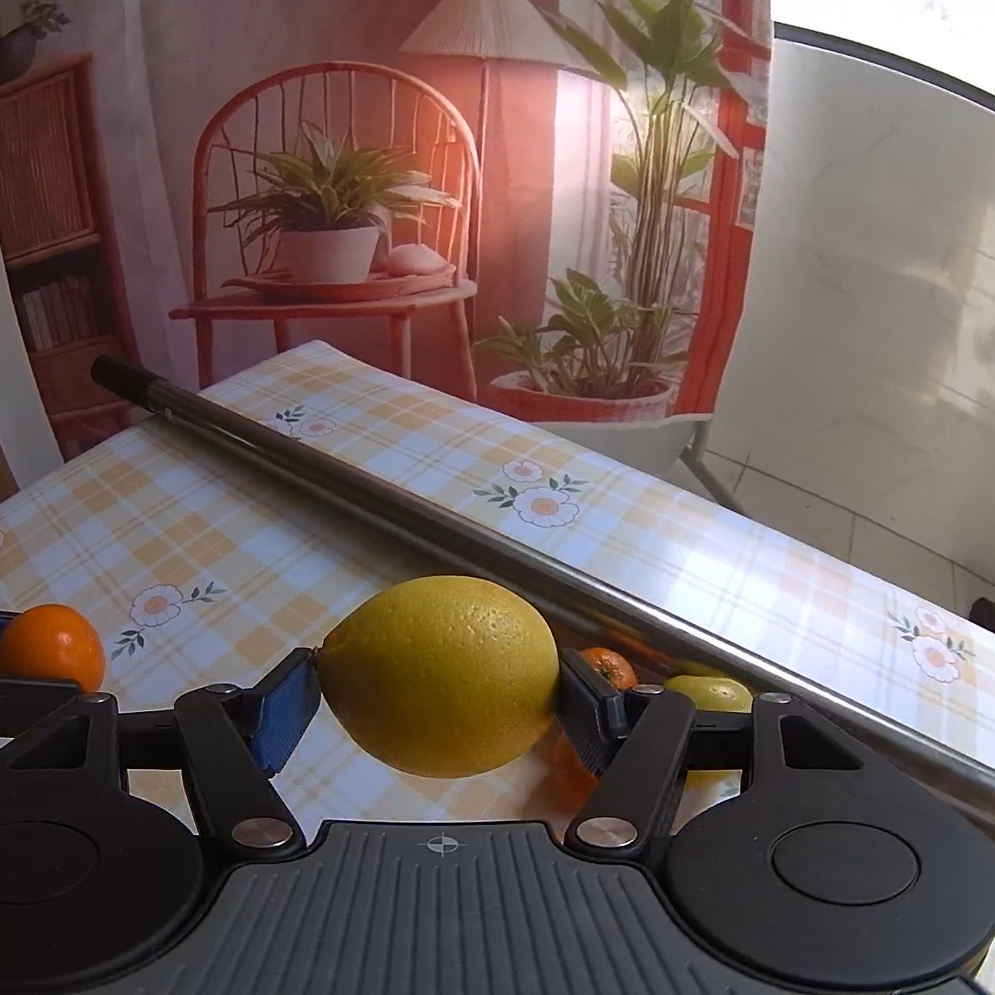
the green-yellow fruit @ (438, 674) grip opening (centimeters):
5.2
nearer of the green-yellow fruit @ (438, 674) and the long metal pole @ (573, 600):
green-yellow fruit
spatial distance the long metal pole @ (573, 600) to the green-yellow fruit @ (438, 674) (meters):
0.156
